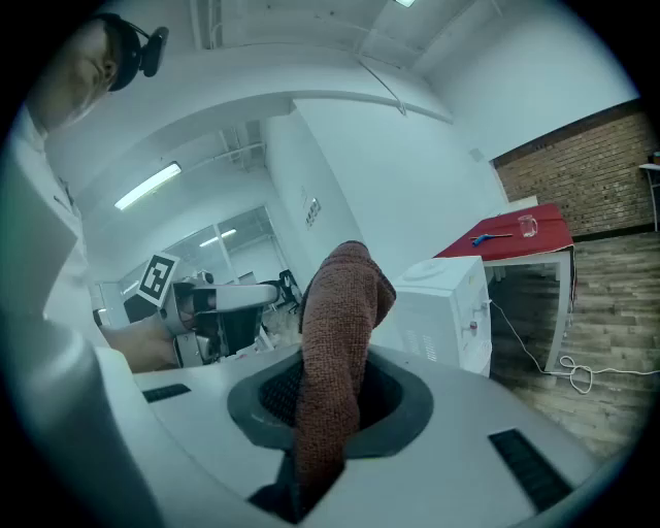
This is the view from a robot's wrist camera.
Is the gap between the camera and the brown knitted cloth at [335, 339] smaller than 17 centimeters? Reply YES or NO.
YES
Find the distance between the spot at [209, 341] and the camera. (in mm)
143
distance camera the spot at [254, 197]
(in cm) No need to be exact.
239
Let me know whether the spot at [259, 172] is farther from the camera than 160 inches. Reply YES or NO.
NO
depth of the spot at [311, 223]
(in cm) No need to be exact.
148
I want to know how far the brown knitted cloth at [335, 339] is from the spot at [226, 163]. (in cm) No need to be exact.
349
